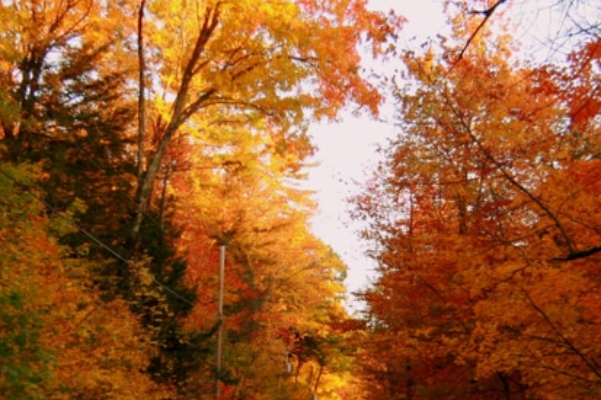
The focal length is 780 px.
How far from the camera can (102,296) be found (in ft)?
55.1

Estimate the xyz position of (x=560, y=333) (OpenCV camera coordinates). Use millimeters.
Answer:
(3499, 1805, 10259)

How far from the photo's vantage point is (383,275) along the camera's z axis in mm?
23324

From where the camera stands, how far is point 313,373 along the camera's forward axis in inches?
2100

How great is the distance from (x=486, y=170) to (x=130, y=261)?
8.10 m

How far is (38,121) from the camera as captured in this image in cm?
1842

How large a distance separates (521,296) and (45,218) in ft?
25.4

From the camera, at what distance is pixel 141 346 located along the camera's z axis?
15.7 m

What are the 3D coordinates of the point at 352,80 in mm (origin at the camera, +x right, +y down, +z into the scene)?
(1405, -3123, 20832)

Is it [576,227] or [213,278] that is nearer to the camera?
[576,227]

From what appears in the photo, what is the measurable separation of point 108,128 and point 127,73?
12.2 ft

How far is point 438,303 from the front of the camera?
1932 cm

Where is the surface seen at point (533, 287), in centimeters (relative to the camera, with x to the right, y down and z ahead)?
(329, 124, 1082)

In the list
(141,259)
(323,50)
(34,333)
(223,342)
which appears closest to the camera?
(34,333)

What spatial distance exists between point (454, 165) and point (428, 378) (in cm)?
660

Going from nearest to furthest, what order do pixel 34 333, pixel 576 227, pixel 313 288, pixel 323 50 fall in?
pixel 34 333
pixel 576 227
pixel 323 50
pixel 313 288

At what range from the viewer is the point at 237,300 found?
99.1ft

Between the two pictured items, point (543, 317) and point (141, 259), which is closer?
point (543, 317)

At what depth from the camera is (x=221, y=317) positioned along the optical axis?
23690 mm

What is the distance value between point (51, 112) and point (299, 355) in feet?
81.8

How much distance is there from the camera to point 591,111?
10100 millimetres

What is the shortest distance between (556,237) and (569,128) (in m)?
1.74

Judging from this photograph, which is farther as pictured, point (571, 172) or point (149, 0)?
point (149, 0)
